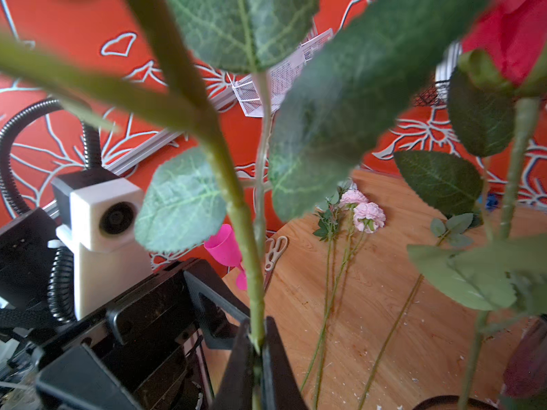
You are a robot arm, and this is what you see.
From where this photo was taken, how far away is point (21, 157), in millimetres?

~455 mm.

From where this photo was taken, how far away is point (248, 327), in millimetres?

~87 mm.

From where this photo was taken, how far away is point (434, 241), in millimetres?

~532 mm.

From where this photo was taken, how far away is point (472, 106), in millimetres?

~122 mm.

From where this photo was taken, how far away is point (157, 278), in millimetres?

~167 mm.

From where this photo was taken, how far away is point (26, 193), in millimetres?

~476 mm.

